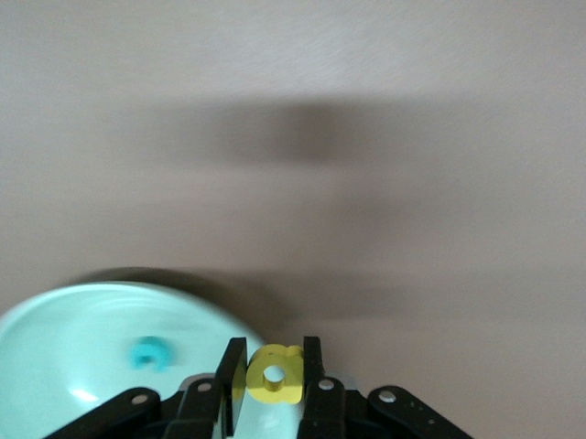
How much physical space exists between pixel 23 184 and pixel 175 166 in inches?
3.56

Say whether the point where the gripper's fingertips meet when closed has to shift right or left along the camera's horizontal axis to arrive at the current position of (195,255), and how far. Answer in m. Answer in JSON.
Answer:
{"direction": "left", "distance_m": 0.049}

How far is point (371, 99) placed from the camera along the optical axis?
177mm

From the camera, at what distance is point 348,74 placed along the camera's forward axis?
0.569 feet

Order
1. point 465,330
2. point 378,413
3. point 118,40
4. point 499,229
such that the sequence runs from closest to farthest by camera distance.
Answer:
point 378,413, point 118,40, point 499,229, point 465,330

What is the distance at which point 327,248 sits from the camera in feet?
0.670

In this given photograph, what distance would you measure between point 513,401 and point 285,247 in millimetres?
186

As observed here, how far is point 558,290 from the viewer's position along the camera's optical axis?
0.206 metres

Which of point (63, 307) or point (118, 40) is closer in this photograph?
point (118, 40)

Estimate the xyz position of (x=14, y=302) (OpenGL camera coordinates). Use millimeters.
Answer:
(-182, -51, -227)

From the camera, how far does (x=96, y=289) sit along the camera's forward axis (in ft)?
0.621

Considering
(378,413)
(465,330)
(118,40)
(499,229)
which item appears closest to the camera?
(378,413)

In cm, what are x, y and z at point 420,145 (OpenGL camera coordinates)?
(6.5, 4.0, -18.3)

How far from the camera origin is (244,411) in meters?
0.238

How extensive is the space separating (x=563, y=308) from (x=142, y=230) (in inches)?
9.97

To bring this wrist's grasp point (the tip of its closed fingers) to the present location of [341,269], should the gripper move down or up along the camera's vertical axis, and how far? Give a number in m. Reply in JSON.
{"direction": "up", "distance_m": 0.035}

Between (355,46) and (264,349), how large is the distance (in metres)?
0.146

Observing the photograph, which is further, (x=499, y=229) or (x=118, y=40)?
(x=499, y=229)

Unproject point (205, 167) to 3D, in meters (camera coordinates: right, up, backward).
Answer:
(-0.049, 0.030, -0.192)

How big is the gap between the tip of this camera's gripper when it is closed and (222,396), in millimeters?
51

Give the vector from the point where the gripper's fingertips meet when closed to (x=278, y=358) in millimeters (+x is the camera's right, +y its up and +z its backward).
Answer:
(3, 7, 19)

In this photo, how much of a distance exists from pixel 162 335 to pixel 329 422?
16.2cm

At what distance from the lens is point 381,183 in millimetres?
191

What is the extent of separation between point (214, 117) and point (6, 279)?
0.171m

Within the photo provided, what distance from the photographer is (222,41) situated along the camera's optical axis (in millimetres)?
171

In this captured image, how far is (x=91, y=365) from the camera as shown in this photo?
0.233m
